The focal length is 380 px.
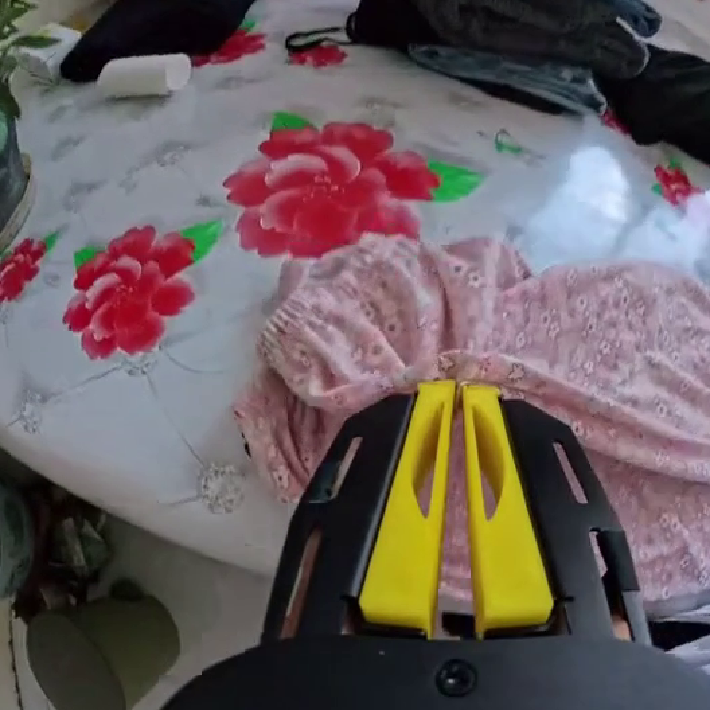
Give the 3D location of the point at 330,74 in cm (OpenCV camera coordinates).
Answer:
(-6.0, -39.4, 46.8)

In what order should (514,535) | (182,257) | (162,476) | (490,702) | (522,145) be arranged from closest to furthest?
(490,702)
(514,535)
(162,476)
(182,257)
(522,145)

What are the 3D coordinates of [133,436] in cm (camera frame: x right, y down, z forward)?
(-18.2, 6.0, 28.4)

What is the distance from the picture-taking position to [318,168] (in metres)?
0.393

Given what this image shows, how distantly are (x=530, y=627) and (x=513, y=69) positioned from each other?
0.671 m

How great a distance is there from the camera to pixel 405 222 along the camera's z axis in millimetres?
368

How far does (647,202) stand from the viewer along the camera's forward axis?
42.3 centimetres

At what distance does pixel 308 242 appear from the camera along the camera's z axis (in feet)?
1.168

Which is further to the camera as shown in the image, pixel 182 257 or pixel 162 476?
pixel 182 257

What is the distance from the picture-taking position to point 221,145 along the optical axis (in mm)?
406

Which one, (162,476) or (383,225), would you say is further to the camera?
(383,225)

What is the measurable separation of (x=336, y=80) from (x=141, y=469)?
51.6 cm

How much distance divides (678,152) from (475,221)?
564mm

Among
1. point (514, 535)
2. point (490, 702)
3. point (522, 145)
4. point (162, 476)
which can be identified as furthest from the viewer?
point (522, 145)

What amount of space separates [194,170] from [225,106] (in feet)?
0.397

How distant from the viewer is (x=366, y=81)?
1.524ft

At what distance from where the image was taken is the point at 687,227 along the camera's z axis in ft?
1.361

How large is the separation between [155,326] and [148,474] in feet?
0.402

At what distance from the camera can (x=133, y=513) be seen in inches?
10.75

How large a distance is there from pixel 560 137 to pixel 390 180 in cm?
29.5

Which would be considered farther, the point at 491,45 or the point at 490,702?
the point at 491,45

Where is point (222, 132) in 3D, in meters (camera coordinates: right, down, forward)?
(-0.173, -0.263, 0.415)

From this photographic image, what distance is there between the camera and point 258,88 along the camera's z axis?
0.451 m
